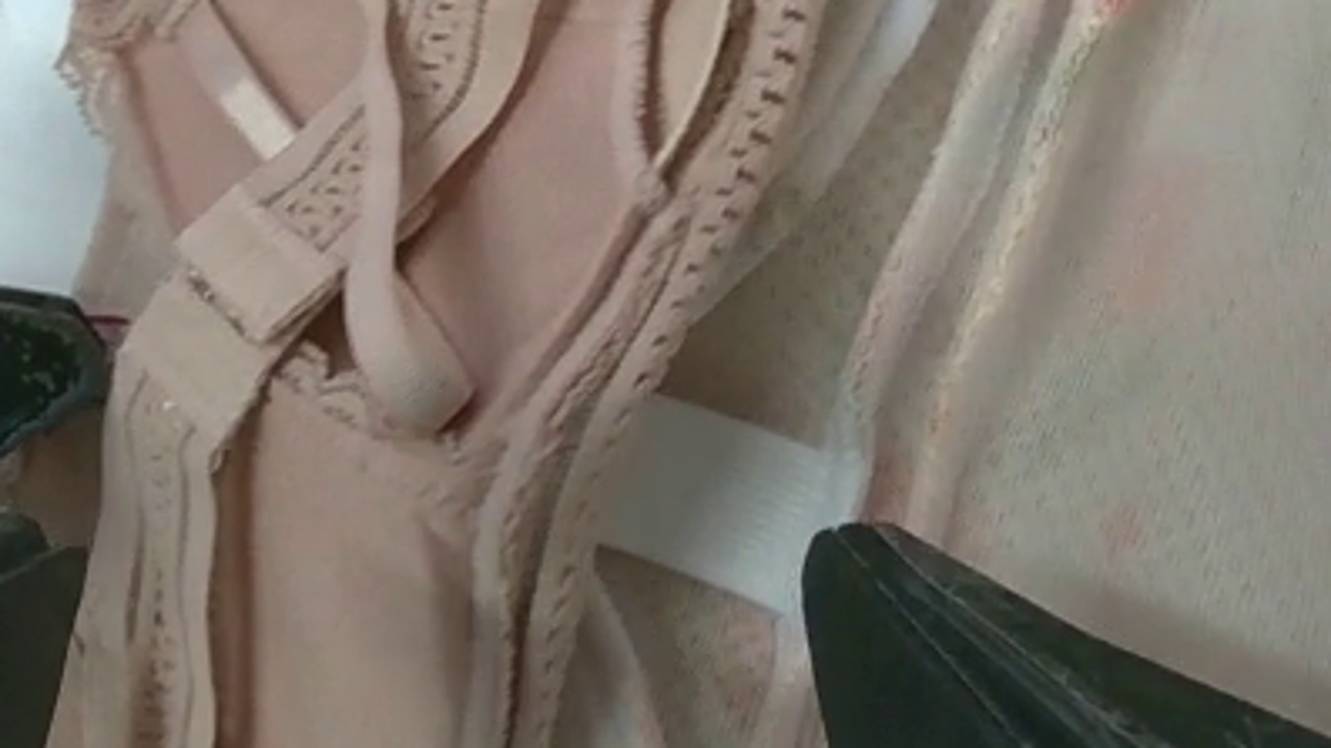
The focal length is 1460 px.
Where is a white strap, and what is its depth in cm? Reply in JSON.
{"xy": [725, 501], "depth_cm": 19.8}
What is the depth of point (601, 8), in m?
0.178
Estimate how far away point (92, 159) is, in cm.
30.8
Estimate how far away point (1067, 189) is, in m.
0.182
